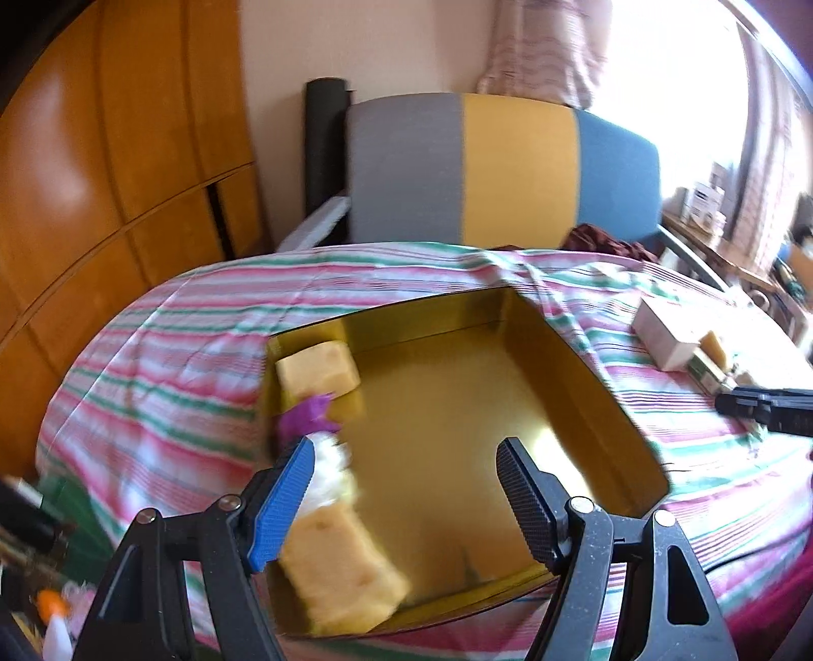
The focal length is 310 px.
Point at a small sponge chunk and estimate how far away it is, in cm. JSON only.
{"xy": [323, 368], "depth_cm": 28.2}
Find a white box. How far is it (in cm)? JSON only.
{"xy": [667, 329], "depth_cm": 28.6}
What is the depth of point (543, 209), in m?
0.85
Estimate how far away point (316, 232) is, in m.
0.73
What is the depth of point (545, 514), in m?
0.07
